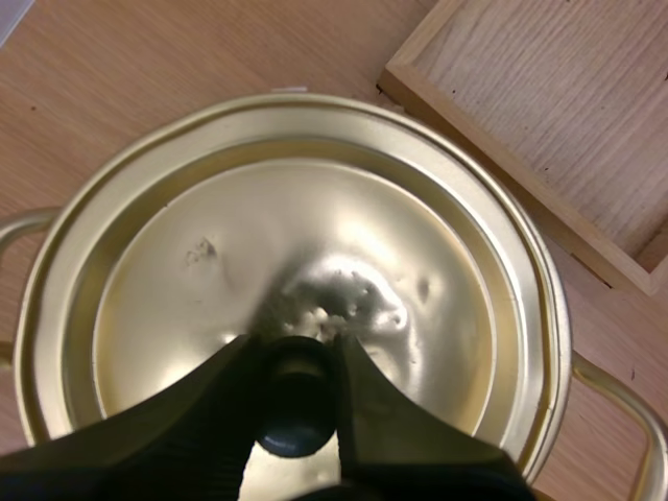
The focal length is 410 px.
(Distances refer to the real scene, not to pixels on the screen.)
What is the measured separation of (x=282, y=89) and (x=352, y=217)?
0.095 m

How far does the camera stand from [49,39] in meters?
0.187

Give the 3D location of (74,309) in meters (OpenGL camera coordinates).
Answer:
(-0.083, -0.019, -0.126)

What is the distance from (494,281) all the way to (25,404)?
0.155 m

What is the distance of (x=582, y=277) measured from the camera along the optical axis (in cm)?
20.9

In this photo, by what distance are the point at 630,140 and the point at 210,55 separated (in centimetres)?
20.6

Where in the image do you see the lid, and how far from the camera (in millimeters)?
(313, 230), 134 millimeters

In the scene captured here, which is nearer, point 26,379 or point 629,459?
point 26,379

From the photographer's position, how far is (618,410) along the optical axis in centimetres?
21.7

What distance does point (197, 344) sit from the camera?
0.136 meters

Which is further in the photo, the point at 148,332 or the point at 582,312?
the point at 582,312

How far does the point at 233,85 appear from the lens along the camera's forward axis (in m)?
0.193

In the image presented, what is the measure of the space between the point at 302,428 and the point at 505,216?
90 mm

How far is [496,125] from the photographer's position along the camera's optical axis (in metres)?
0.191

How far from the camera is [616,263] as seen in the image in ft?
0.603

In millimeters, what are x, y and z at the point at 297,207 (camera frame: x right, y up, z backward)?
(-14, 14, -133)

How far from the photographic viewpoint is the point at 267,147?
0.128 meters

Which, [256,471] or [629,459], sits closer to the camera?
[256,471]
